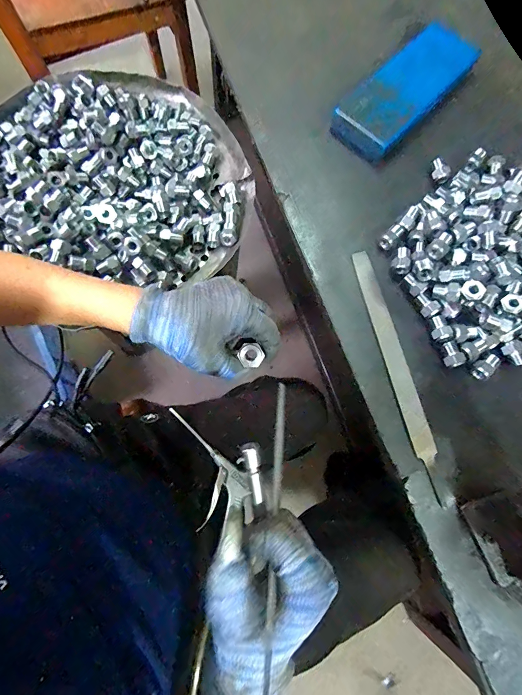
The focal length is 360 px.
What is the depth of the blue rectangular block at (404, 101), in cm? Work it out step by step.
Opposite edges: (346, 146), (459, 35)
Actual span: about 22.2 cm
Span in pixels = sqrt((459 - 346)^2 + (146 - 35)^2) = 158 px
Depth = focal length * actual span / span in pixels = 360 * 22.2 / 158 = 50.6 cm
